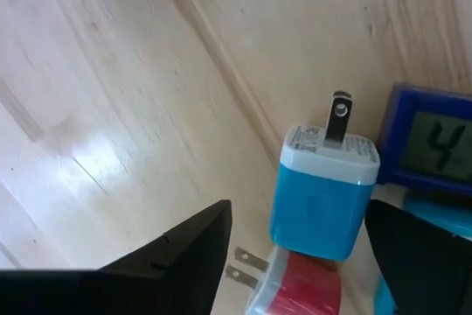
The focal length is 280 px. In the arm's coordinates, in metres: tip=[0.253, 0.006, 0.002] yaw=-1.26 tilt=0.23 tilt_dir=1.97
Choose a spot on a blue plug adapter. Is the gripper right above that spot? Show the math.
Blue plug adapter: pixel (325, 197)
Going straight down, the gripper lands at: (301, 209)
Offset right in the image ≈ 0.010 m
Offset up in the image ≈ 0.014 m
Image right, in the arm's axes = (cos(yaw), sin(yaw)) = (cos(-1.26), sin(-1.26)) = (0.306, -0.952)
Image up, in the arm's axes = (-sin(yaw), cos(yaw)) = (0.952, 0.306)
Move = offset right * image right + offset up * image up = 0.010 * (0.306, -0.952) + 0.014 * (0.952, 0.306) = (0.016, -0.005) m
Goal = tip + move = (0.253, 0.006) + (0.016, -0.005) = (0.269, 0.001) m
Length of the move = sqrt(0.016^2 + (-0.005)^2) = 0.017 m
Lined up (within 0.02 m)? 0.017 < 0.02, so yes
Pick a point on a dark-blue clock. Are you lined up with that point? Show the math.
Dark-blue clock: pixel (469, 157)
Going straight down, the gripper lands at: (301, 209)
Offset right in the image ≈ 0.057 m
Offset up in the image ≈ 0.023 m
Image right, in the arm's axes = (cos(yaw), sin(yaw)) = (cos(-1.26), sin(-1.26)) = (0.306, -0.952)
Image up, in the arm's axes = (-sin(yaw), cos(yaw)) = (0.952, 0.306)
Move = offset right * image right + offset up * image up = 0.057 * (0.306, -0.952) + 0.023 * (0.952, 0.306) = (0.039, -0.047) m
Goal = tip + move = (0.253, 0.006) + (0.039, -0.047) = (0.292, -0.041) m
Length of the move = sqrt(0.039^2 + (-0.047)^2) = 0.061 m
Lined up (within 0.02 m)? 0.061 >= 0.02, so no
